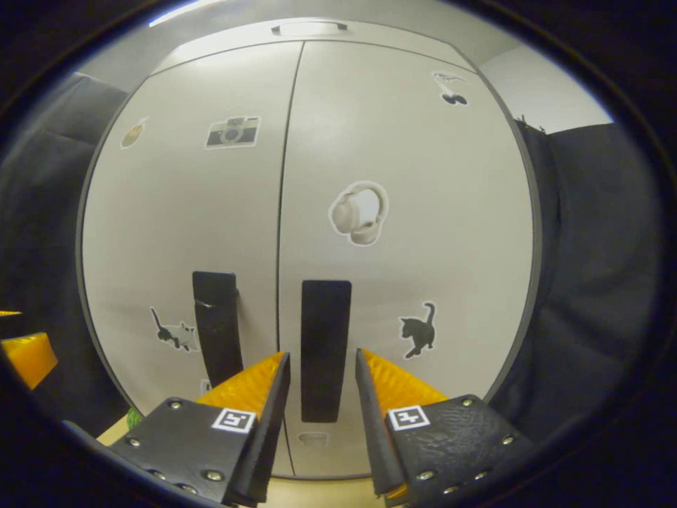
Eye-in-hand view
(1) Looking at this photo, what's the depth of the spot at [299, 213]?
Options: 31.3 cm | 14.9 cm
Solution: 14.9 cm
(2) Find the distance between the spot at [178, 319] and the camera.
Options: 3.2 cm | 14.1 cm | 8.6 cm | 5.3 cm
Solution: 14.1 cm
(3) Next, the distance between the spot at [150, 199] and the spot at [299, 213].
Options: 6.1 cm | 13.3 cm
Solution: 13.3 cm
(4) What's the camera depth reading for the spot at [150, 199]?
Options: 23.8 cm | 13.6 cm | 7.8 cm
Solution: 13.6 cm
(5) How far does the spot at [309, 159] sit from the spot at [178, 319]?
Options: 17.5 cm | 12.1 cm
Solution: 17.5 cm
